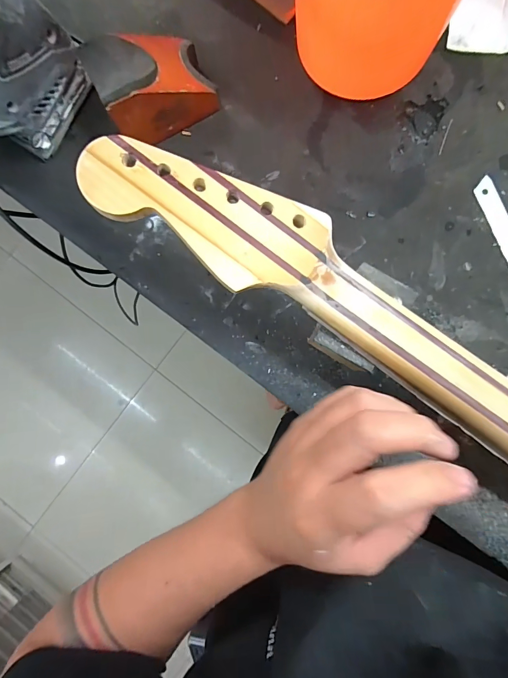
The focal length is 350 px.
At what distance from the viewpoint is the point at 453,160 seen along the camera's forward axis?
1.085 feet

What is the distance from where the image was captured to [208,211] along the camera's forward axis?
238mm

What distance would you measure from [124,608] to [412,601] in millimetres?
227

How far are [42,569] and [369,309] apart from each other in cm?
134.0

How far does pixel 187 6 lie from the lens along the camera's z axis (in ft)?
1.171

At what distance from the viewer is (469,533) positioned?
0.311m

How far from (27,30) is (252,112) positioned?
0.626 ft

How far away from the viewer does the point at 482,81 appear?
33.4 cm

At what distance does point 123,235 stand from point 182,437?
112.8 centimetres

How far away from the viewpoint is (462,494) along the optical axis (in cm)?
16.8

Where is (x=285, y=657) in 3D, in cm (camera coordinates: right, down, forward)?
(2.0, 19.5, 21.8)

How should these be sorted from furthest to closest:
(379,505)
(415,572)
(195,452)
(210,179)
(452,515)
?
1. (195,452)
2. (452,515)
3. (415,572)
4. (210,179)
5. (379,505)

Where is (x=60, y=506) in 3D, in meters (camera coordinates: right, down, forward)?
(-0.624, 0.538, 1.140)

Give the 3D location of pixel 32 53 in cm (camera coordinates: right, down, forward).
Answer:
(-18.1, -23.3, 28.9)

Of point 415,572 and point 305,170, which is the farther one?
point 305,170

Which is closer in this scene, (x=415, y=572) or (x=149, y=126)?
(x=415, y=572)

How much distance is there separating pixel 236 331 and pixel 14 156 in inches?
11.06

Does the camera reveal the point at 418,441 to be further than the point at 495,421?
No

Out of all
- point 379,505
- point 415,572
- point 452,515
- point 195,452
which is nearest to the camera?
point 379,505

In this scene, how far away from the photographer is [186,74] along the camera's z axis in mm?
312

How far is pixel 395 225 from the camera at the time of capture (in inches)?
13.01

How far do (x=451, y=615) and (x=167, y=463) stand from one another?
1211mm

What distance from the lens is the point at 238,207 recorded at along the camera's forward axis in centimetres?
24.1
